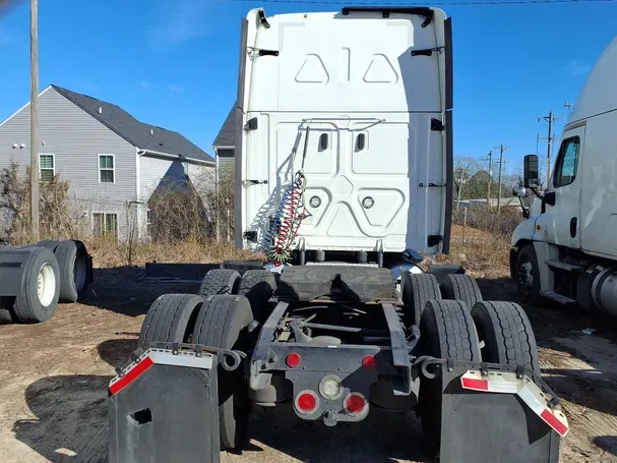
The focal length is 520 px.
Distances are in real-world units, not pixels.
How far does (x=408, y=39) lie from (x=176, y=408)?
15.1ft

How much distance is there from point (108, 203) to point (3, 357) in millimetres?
16324

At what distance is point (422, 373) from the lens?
2.97 metres

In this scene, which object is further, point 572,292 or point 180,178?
point 180,178

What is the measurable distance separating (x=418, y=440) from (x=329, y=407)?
3.85 feet

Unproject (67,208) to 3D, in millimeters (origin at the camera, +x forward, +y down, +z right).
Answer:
(17353, -771, -7979)

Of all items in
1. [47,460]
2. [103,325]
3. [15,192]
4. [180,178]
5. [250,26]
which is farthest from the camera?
[180,178]

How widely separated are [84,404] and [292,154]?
3289 millimetres

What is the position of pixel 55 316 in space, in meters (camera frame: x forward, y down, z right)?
(8.07, 1.32, -3.91)

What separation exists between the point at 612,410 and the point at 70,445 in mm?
4422

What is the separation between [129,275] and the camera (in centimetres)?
1230

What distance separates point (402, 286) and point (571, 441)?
2018 millimetres

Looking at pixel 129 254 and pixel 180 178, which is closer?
pixel 129 254

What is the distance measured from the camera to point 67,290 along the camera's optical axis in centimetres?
879

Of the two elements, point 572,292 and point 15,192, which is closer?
point 572,292

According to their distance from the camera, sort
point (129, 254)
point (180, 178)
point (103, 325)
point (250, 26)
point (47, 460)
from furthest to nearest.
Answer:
point (180, 178) > point (129, 254) > point (103, 325) > point (250, 26) > point (47, 460)

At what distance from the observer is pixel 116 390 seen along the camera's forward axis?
2.98 m

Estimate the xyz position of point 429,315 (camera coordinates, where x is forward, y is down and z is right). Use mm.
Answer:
(3471, 571, 819)

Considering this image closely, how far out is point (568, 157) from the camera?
765 cm

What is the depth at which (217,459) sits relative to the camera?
117 inches

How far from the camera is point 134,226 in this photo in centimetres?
1593

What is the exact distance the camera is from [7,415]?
4.29 meters

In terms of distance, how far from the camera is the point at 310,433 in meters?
3.92
